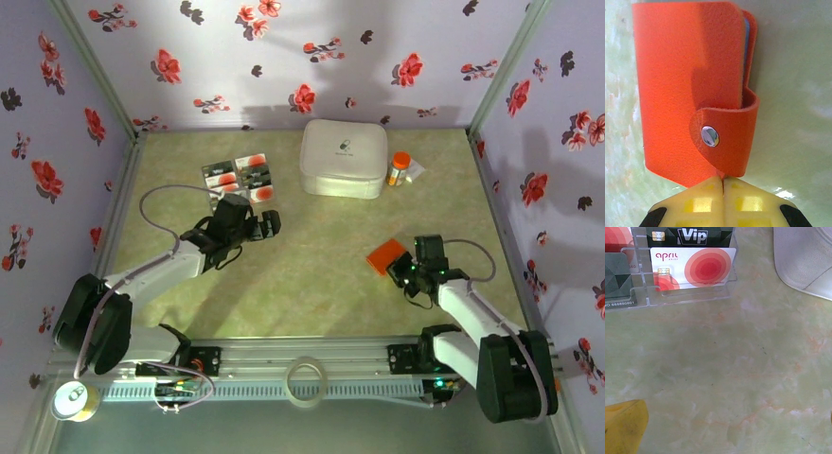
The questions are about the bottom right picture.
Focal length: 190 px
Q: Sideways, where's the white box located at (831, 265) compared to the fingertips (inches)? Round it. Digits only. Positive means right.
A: +5
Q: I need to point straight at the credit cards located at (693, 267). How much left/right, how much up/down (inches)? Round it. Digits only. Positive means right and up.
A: (-2, +2)
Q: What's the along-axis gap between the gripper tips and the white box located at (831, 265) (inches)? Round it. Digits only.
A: 7
